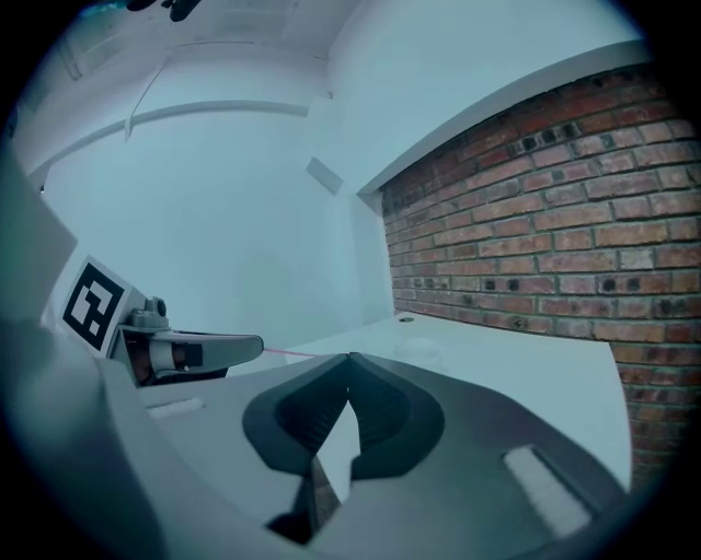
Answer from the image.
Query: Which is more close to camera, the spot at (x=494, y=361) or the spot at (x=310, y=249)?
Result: Between the spot at (x=494, y=361) and the spot at (x=310, y=249), the one that comes first in depth is the spot at (x=494, y=361).
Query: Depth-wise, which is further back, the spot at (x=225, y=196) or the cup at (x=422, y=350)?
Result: Looking at the spot at (x=225, y=196) and the cup at (x=422, y=350), the one further back is the spot at (x=225, y=196).
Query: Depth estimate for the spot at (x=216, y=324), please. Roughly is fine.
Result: The photo places the spot at (x=216, y=324) at a depth of 63 centimeters.
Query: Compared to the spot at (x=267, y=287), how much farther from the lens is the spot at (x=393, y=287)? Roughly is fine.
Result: The depth gap between the spot at (x=267, y=287) and the farther spot at (x=393, y=287) is 14 centimeters.
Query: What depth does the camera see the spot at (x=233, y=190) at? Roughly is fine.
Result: Looking through the camera, the spot at (x=233, y=190) is about 67 centimeters away.
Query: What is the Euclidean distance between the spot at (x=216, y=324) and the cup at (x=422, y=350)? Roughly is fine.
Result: From the spot at (x=216, y=324) to the cup at (x=422, y=350) it is 84 centimeters.
